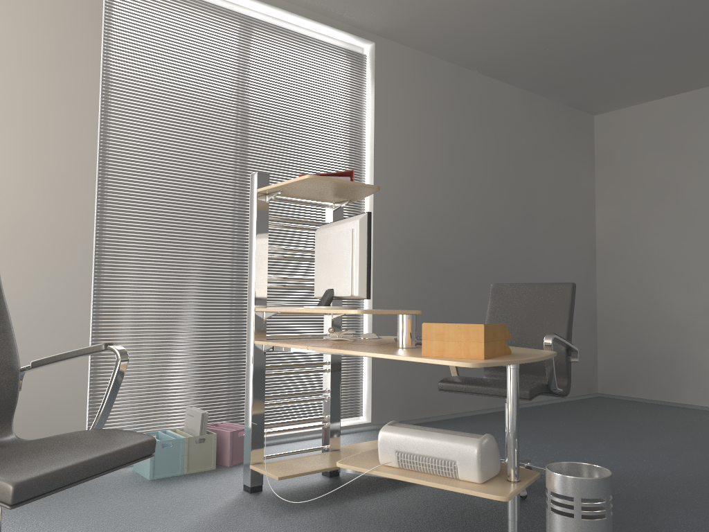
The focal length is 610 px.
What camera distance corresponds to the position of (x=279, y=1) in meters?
4.19

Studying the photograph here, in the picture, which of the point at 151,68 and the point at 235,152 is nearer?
the point at 151,68

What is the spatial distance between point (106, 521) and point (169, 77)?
2.53 m

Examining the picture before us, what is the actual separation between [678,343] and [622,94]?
245cm

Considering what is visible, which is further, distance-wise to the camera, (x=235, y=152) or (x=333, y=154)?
(x=333, y=154)

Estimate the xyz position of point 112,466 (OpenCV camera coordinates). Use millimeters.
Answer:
(-603, 500, 1531)

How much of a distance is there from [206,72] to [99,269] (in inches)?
56.1

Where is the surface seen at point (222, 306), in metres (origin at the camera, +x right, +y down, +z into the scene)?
(-0.84, 0.26, 3.91)

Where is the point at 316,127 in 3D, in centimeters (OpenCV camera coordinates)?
(-27, -100, 443)

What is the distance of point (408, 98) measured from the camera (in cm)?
491

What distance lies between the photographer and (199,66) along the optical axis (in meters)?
3.88

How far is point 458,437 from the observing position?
88.0 inches

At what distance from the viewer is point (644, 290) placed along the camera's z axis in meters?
6.11

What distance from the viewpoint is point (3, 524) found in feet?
8.22

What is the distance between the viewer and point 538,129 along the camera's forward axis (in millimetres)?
5991

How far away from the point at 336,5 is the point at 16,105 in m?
2.20

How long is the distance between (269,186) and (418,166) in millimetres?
2262

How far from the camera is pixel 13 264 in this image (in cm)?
313

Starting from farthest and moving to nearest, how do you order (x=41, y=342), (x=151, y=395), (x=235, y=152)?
(x=235, y=152)
(x=151, y=395)
(x=41, y=342)

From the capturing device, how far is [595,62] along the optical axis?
5208mm

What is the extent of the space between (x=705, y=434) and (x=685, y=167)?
2635 mm

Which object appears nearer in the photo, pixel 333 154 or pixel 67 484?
pixel 67 484

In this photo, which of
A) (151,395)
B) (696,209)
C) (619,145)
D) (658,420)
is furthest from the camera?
(619,145)
